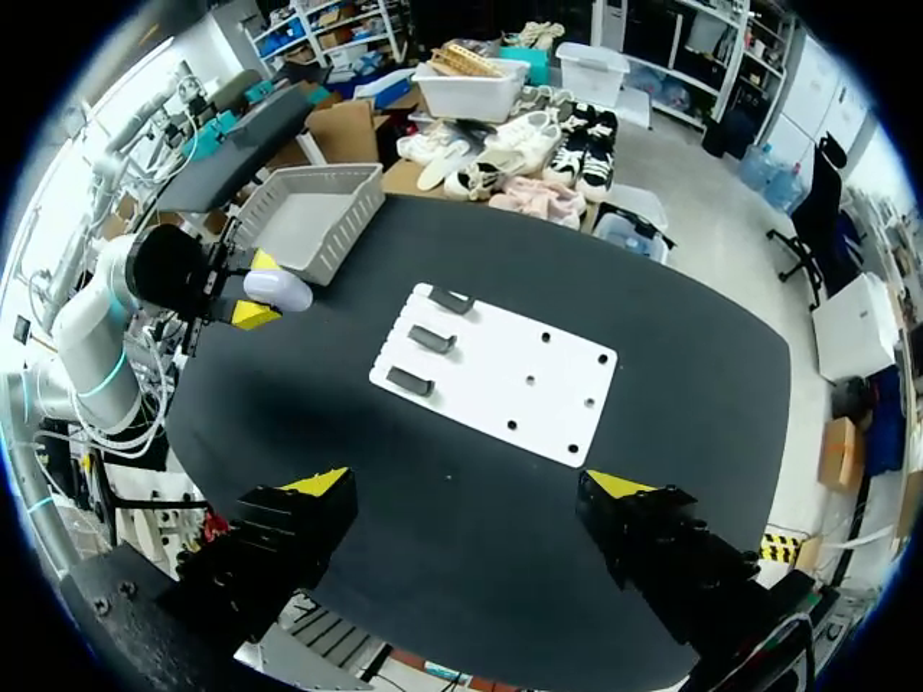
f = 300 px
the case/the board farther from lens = the board
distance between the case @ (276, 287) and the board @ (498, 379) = 0.275 metres
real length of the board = 0.298 metres
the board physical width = 0.159 metres
